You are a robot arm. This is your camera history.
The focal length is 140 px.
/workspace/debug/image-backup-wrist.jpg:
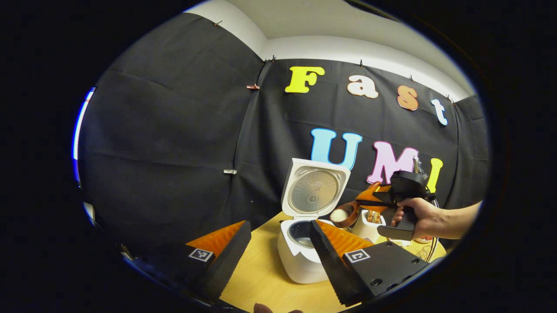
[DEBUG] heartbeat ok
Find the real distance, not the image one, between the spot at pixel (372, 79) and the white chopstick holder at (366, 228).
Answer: 1.148 m
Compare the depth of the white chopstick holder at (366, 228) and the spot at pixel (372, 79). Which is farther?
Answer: the spot at pixel (372, 79)
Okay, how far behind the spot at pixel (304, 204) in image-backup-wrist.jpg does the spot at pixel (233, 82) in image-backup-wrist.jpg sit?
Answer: 0.332 m
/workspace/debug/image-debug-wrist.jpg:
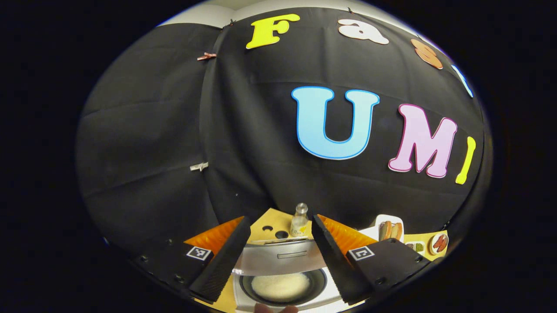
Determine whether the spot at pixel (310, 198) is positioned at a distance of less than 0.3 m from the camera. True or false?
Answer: false
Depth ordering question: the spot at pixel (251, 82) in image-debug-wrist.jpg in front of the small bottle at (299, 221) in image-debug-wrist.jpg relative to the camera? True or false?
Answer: false
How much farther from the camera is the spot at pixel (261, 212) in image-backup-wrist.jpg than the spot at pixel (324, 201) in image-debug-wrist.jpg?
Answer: 0.398 m
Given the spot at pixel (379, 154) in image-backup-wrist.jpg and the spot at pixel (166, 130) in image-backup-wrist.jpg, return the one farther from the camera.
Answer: the spot at pixel (379, 154) in image-backup-wrist.jpg
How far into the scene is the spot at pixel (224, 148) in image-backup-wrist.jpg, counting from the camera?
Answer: 0.882 m
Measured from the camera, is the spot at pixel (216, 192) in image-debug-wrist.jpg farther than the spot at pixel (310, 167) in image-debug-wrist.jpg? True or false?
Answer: true
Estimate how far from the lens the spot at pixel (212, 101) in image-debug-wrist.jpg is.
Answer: 0.630 m
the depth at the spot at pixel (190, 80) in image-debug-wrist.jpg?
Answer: 0.519 m
